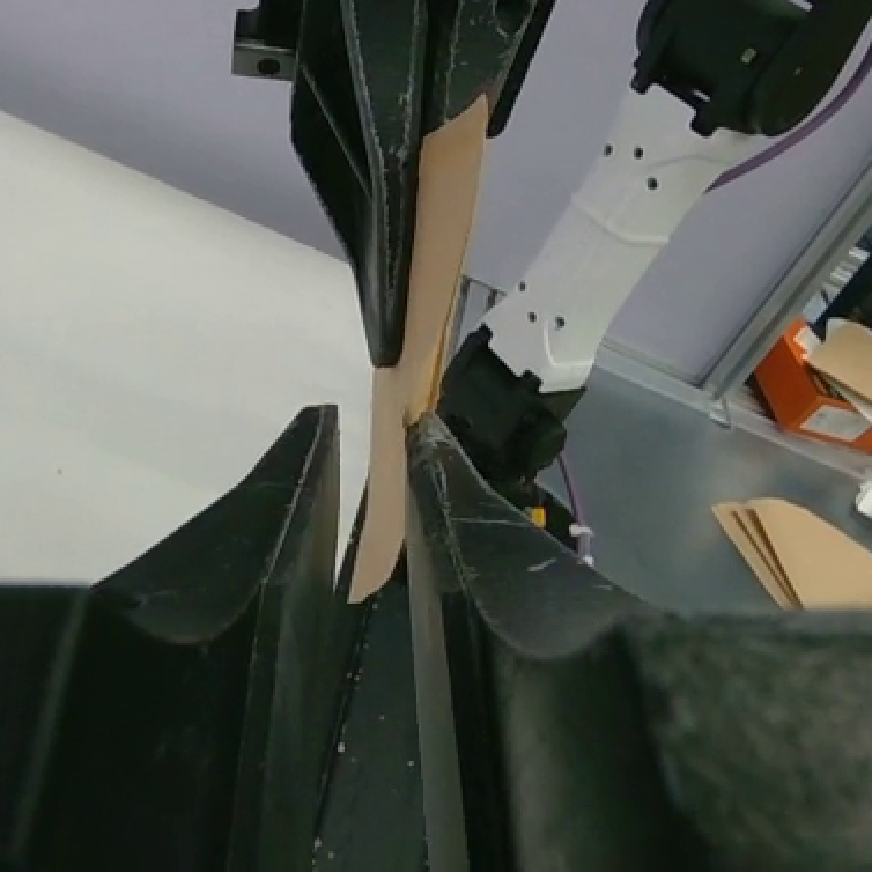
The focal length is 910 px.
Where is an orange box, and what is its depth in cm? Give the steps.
Pixel: (803, 403)
Opposite edges: (782, 429), (834, 391)
Size in the image = √((834 − 782)² + (429 − 391)²) = 64 px
Real size ≈ 6.3 cm
Distance = focal length × real size / size in the image = 910 × 6.3 / 64 = 89.6 cm
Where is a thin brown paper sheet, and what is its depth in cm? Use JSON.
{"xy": [449, 176], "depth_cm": 19.3}
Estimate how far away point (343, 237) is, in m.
0.226
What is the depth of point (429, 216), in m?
0.195
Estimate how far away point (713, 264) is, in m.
0.882
